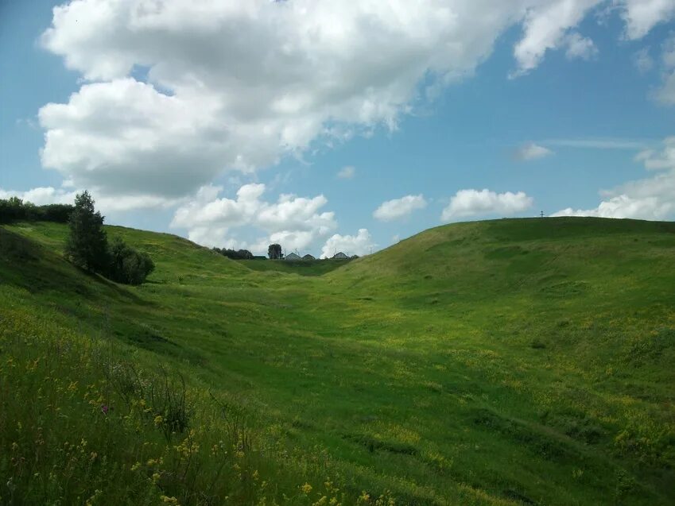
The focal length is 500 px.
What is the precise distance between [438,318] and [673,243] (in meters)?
28.2

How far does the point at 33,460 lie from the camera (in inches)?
198

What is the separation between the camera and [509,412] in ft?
81.6

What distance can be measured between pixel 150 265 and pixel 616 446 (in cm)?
5699

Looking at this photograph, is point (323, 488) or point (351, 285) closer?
point (323, 488)

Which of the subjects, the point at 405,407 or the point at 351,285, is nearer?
the point at 405,407

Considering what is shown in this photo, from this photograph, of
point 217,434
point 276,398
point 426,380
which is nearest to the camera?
point 217,434

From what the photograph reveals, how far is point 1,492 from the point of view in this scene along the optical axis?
449 cm

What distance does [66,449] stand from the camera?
5525 millimetres

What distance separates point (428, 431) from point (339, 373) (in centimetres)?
789

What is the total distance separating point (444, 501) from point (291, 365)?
1632 centimetres

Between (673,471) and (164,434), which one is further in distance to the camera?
(673,471)

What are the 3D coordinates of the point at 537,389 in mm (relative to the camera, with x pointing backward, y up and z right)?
(-28194, -7692, 11261)

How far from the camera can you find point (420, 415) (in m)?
21.5

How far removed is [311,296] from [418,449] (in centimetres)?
5193

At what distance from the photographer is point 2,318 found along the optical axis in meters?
12.5

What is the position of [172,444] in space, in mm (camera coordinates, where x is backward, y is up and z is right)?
(-6486, -2480, -2139)

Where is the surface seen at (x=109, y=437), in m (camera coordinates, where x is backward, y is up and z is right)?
(-5.97, -2.20, -2.72)

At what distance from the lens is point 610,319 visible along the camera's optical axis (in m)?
37.8

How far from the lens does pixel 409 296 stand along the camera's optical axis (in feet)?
205

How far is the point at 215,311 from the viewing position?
44.1m

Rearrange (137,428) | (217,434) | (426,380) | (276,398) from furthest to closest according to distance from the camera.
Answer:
(426,380) → (276,398) → (217,434) → (137,428)

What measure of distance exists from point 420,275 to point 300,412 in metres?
56.3
